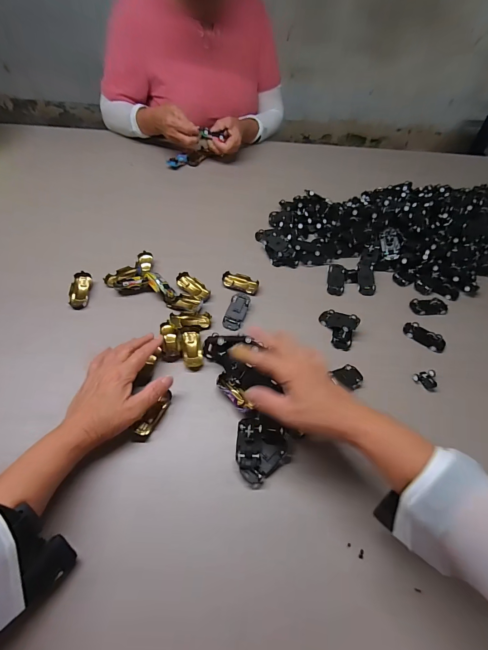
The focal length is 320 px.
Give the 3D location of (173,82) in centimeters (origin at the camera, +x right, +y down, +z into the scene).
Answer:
(-18.2, -63.1, 82.2)

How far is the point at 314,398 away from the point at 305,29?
104.26 inches

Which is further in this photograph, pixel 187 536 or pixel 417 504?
pixel 187 536

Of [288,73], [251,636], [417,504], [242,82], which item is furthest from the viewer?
[288,73]

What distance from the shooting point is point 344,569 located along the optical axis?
32.6 centimetres

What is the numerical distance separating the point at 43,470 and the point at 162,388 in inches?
5.52

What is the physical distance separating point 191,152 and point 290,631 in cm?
91.9

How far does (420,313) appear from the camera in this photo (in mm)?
546

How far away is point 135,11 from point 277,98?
0.41 metres

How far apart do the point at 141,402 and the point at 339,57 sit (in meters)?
2.80

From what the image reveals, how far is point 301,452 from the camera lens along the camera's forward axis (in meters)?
0.39

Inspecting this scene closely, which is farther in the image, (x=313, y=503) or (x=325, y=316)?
(x=325, y=316)

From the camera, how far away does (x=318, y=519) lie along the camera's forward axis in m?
0.35

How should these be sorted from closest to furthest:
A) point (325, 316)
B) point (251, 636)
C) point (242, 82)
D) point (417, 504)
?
1. point (417, 504)
2. point (251, 636)
3. point (325, 316)
4. point (242, 82)

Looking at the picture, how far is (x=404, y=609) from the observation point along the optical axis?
0.974 feet

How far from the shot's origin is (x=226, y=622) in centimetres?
31.0

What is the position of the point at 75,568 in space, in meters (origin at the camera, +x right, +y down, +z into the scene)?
(-0.163, 0.236, 0.306)

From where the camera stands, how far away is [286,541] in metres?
0.34

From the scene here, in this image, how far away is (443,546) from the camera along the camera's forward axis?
251mm

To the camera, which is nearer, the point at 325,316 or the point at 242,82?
the point at 325,316

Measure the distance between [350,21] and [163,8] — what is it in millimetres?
2057

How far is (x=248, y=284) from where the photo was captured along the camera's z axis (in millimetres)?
550

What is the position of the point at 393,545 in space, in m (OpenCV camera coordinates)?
(0.154, 0.227, 0.326)
